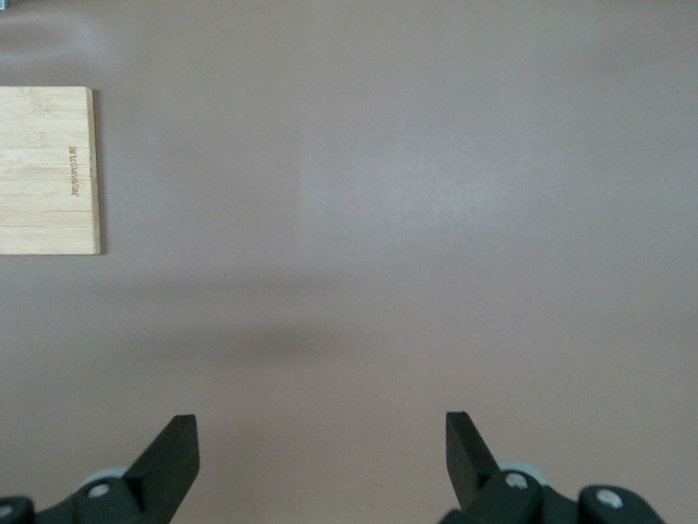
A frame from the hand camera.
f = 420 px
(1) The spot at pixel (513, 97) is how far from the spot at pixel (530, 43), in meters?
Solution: 0.078 m.
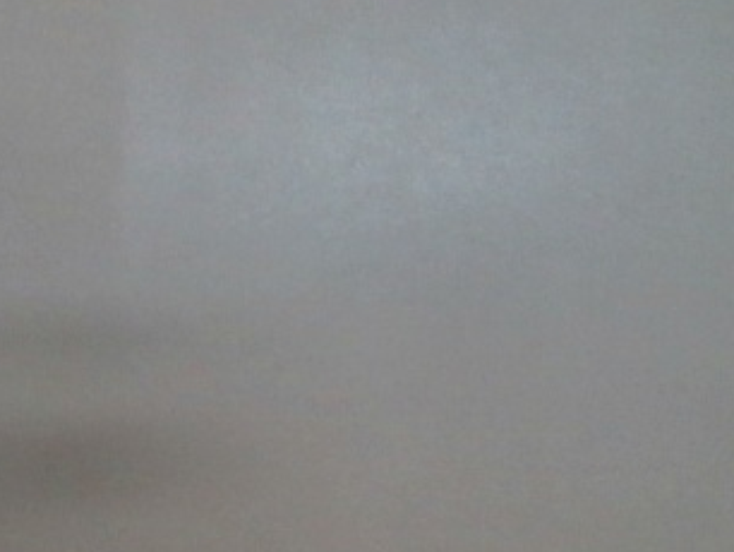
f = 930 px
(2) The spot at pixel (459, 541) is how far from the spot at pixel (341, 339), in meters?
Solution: 0.162 m.
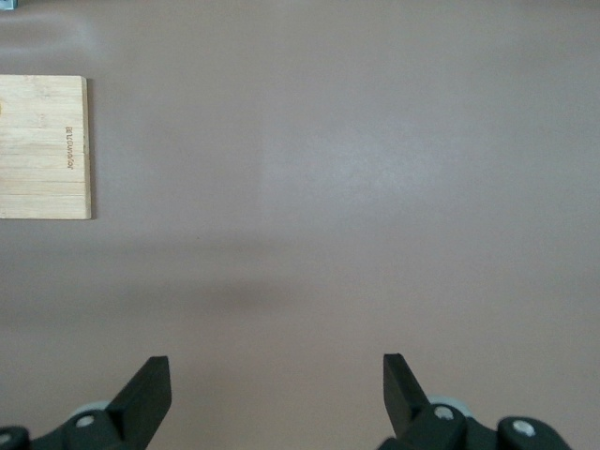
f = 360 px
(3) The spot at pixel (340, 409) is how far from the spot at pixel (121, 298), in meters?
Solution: 0.439 m.
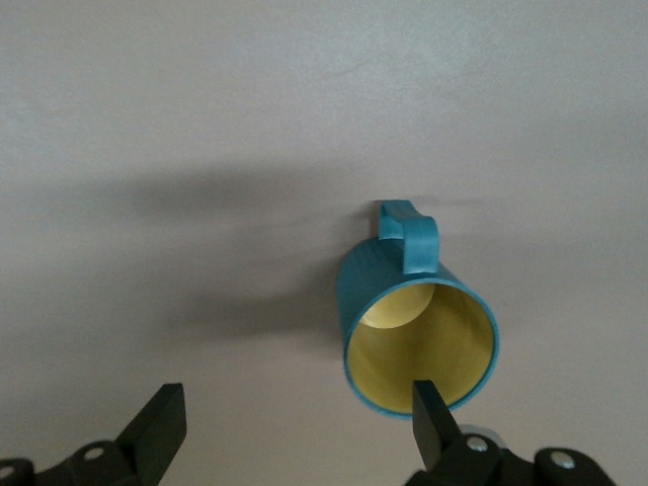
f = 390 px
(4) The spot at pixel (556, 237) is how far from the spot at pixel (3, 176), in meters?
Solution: 0.384 m.
